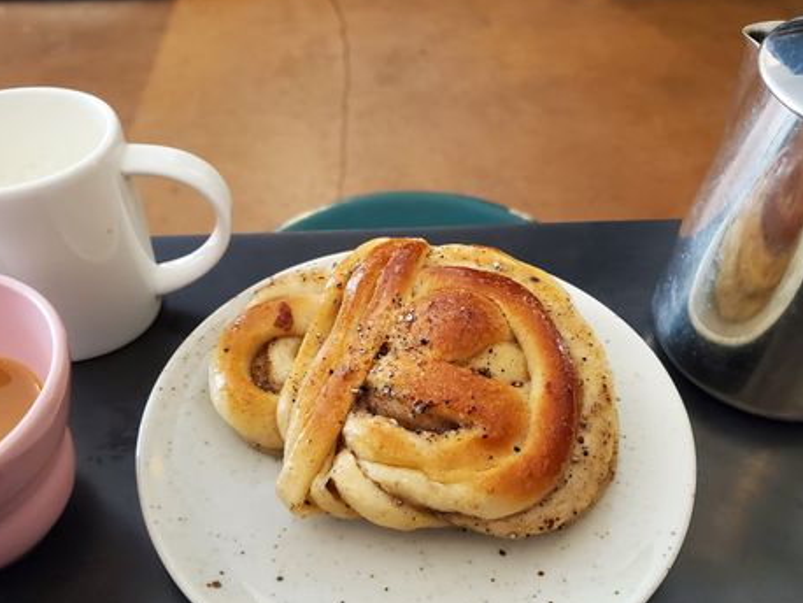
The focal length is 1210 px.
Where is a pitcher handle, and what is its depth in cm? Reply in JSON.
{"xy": [204, 186], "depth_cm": 44.9}
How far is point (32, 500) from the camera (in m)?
0.385
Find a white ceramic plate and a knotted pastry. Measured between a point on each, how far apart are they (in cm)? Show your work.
White ceramic plate: pixel (421, 572), depth ≈ 38.8 cm
Knotted pastry: pixel (425, 390), depth ≈ 39.2 cm
Offset in the image plane ≈ 5.8 cm
Depth offset = 39.2 - 38.8 = 0.4 cm
Total distance = √(offset in the image plane² + depth offset²) = √(5.8² + 0.4²) = 5.8 cm
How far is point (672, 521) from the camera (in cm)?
39.0
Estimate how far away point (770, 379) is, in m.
0.432
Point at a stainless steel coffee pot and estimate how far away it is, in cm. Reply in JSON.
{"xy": [802, 227], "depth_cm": 40.3}
